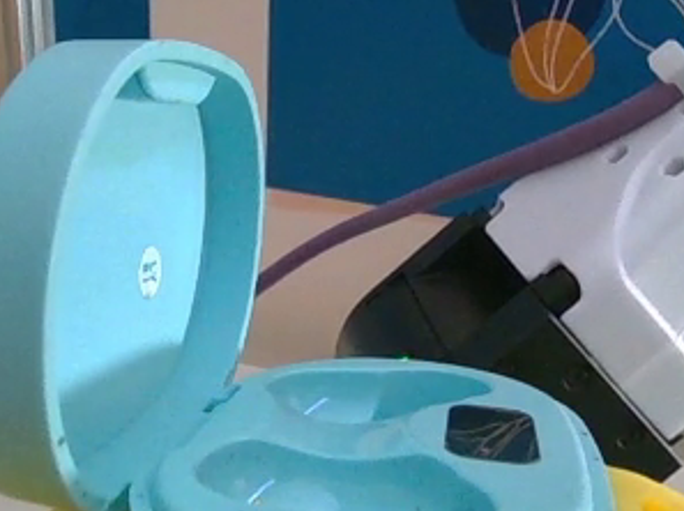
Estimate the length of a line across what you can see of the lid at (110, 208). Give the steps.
True span ≈ 3.9 cm
Endpoints: (66, 505), (136, 43)
Apparent span = √((136 - 66)² + (505 - 43)²) = 467 px
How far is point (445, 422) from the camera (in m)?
0.09
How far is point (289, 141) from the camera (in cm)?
75.7
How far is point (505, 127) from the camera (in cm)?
69.0
